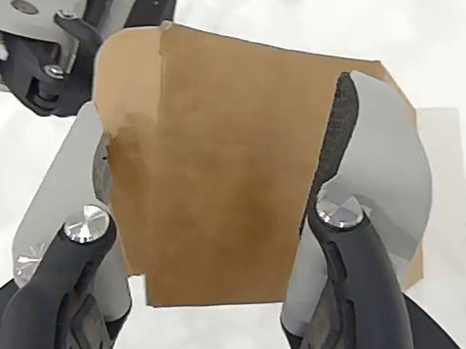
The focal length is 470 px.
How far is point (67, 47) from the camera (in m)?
0.206
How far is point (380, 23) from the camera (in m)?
0.247
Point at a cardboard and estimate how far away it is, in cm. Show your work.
Location: (213, 126)
Endpoints: (204, 304), (251, 43)
Apparent span = √((251 - 204)² + (304 - 43)²) = 265 px
Real span ≈ 7.2 cm
Depth = focal length · real span / apparent span = 470 · 7.2 / 265 = 12.8 cm
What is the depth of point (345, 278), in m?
0.076
